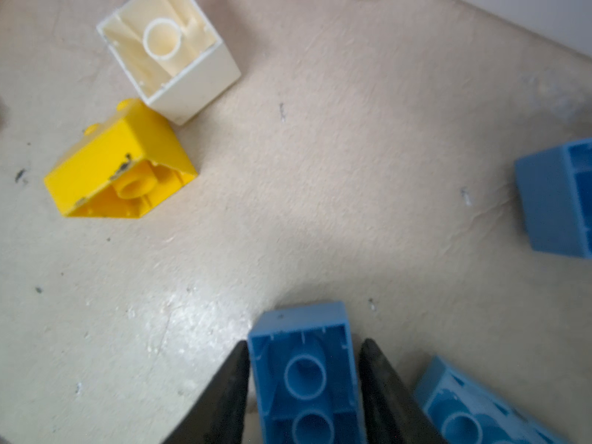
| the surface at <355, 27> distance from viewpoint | 3.8 inches. |
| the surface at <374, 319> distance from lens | 3.8 inches. |
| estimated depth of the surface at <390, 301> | 3.8 inches. |
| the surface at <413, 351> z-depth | 3.7 inches. |
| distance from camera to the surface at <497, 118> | 3.6 inches. |
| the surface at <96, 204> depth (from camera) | 3.4 inches. |
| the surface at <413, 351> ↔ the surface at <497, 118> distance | 3.5 inches. |
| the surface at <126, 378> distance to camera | 4.3 inches. |
